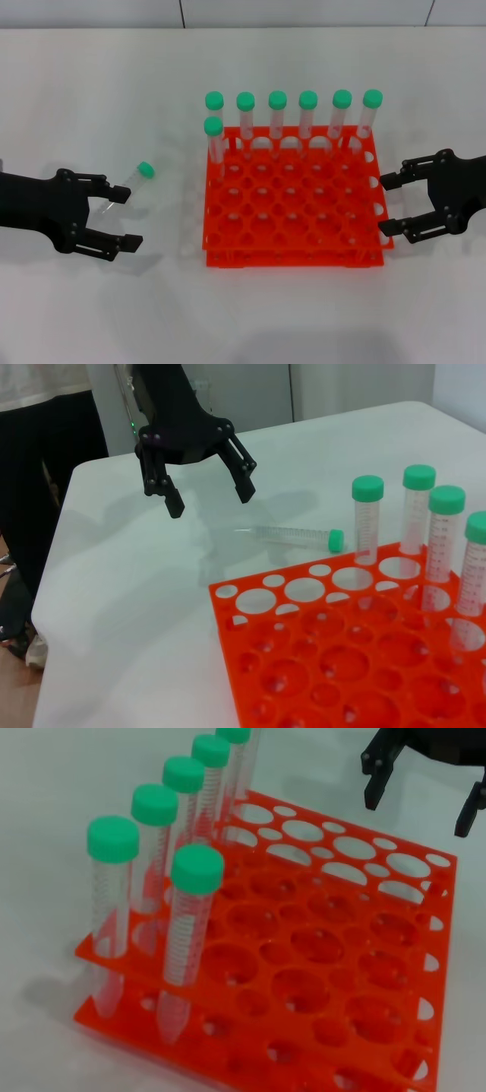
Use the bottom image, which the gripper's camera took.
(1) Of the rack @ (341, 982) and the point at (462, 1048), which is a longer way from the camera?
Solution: point at (462, 1048)
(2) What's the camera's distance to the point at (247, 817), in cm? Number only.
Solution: 42.7
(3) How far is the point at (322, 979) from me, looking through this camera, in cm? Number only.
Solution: 29.6
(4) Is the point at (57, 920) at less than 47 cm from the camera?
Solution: yes
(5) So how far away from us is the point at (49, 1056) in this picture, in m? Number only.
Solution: 0.295
